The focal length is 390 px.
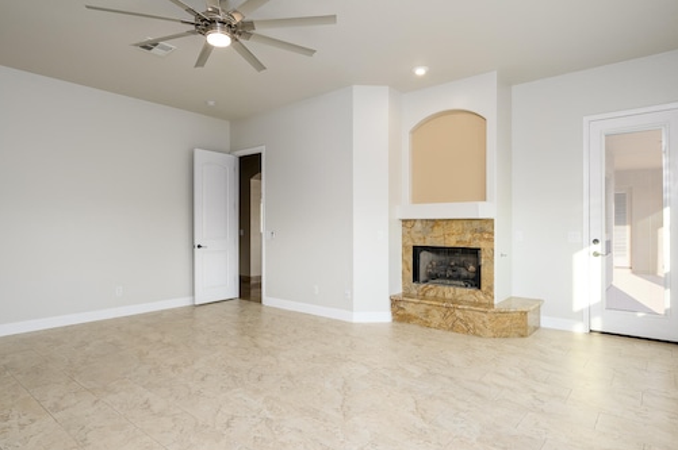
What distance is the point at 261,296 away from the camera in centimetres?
642

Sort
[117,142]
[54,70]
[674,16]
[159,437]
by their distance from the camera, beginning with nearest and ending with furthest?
[159,437]
[674,16]
[54,70]
[117,142]

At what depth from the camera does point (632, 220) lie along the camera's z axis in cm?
436

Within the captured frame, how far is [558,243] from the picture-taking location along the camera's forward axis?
15.5ft

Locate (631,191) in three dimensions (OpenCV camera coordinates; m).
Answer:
(3.16, -0.37, 4.37)

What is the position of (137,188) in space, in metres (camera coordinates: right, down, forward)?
(-2.87, -0.52, 5.41)

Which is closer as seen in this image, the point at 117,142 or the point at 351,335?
the point at 351,335

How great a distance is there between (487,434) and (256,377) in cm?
176

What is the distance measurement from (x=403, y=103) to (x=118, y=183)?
159 inches

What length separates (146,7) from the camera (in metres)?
3.09

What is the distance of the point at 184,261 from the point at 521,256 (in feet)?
15.7

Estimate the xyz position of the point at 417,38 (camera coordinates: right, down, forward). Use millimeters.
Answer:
(732, -1763, 3699)

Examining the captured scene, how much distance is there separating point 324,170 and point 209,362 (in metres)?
2.86

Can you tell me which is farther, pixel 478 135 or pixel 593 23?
pixel 478 135

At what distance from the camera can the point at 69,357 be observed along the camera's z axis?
3.58 m

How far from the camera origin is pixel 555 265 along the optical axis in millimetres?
4748

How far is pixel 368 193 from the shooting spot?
5.01 m

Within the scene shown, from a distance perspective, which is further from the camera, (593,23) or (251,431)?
(593,23)

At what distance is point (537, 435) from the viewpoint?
237cm

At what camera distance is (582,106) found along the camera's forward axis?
15.0 feet

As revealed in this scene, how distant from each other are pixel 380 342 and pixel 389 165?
2.20m

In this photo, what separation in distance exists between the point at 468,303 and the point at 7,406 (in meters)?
4.35

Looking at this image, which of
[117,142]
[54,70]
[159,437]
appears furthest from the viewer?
[117,142]
